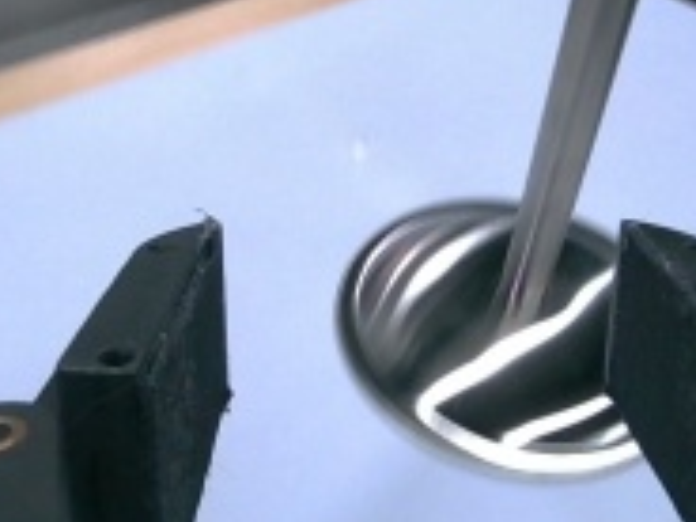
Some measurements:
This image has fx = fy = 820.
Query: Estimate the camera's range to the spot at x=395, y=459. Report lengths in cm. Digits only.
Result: 29.6
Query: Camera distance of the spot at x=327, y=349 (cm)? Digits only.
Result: 32.9
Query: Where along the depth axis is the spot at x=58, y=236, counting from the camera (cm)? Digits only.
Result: 36.6
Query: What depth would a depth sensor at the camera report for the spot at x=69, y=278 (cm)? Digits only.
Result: 34.9
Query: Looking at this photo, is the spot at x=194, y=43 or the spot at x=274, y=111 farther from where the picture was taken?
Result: spot at x=194, y=43
